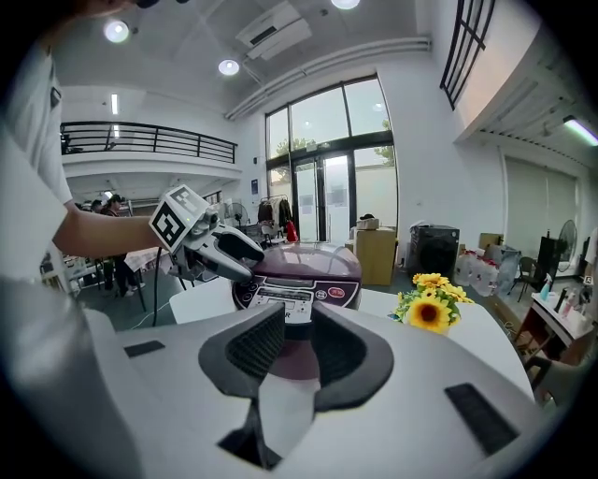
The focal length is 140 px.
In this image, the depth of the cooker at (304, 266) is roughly 0.8 ft.
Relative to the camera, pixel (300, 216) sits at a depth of 12.7 ft.
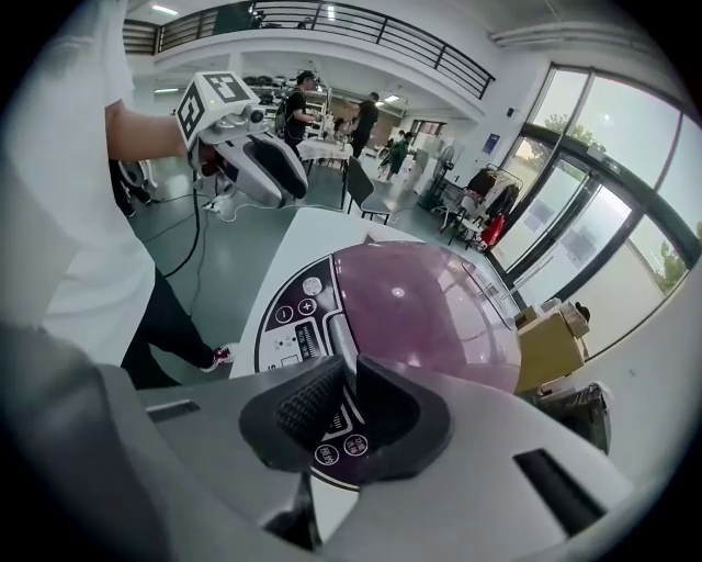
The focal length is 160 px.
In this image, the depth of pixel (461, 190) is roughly 9.5 ft.
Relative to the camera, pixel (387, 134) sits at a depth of 13.6 ft.
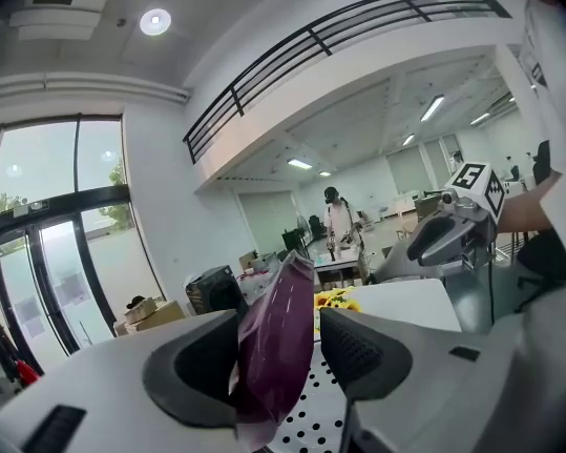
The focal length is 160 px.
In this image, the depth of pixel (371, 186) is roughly 19.1 ft.
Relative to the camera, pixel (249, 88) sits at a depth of 6.9 ft.
